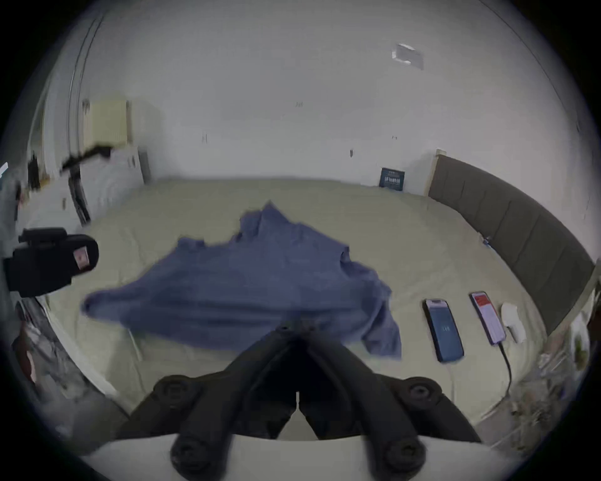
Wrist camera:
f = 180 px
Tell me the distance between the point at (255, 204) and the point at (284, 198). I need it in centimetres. roughly 12.5 centimetres
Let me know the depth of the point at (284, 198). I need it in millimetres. 682 millimetres, roughly.
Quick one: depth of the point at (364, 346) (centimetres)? It's about 23.9 centimetres away.
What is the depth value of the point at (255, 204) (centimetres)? That's 61.2 centimetres.
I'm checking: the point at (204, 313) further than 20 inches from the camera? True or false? False.
